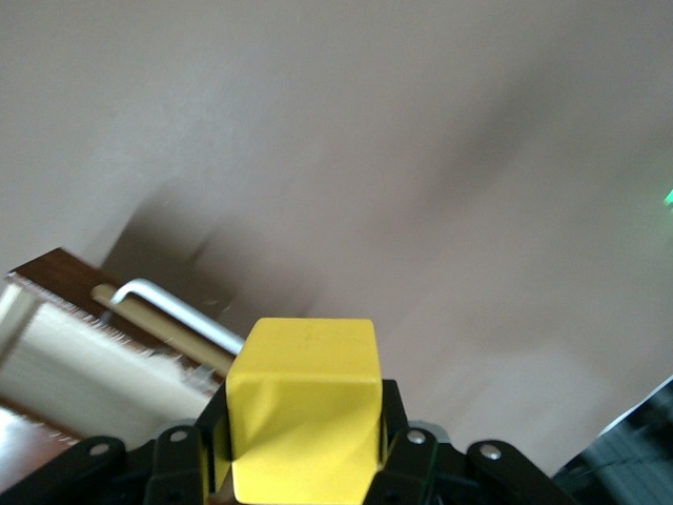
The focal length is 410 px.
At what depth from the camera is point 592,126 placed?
1.679ft

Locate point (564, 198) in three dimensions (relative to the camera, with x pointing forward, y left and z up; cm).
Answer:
(54.3, -30.2, 7.5)

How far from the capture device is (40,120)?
0.490 metres

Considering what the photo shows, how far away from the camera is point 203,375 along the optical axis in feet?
1.366

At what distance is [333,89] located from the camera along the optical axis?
48.8 cm

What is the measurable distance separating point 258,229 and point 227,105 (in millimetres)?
160

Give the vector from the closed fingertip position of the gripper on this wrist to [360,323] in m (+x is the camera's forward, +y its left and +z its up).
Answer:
(0.004, -0.019, 0.031)

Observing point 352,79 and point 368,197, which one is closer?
point 352,79

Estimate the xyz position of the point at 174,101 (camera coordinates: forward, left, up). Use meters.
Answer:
(0.487, 0.199, 0.184)

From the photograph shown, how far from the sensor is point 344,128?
1.654 ft

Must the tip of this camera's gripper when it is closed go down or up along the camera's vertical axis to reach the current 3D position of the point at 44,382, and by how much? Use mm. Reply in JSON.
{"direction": "down", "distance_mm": 91}

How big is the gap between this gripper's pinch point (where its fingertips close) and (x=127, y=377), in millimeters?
403

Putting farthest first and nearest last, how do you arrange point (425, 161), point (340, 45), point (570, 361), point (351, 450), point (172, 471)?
point (570, 361), point (425, 161), point (340, 45), point (351, 450), point (172, 471)

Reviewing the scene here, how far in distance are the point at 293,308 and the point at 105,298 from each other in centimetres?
25.3

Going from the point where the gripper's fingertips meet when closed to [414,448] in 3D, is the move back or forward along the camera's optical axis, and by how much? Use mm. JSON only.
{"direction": "back", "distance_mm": 54}

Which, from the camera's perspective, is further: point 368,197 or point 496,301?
point 496,301

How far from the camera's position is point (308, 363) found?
133 mm

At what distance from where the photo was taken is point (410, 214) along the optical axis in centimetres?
54.5

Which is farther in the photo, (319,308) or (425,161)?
(319,308)

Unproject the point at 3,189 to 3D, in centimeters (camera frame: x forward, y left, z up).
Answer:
(51.7, 43.0, 8.2)

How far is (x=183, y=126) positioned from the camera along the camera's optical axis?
49.8 cm

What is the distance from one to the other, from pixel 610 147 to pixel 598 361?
33.5cm

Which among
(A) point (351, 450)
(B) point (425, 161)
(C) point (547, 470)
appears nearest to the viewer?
(A) point (351, 450)

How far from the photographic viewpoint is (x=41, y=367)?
0.466 metres

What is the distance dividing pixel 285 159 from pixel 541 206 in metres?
0.346

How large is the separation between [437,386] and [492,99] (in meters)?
0.429
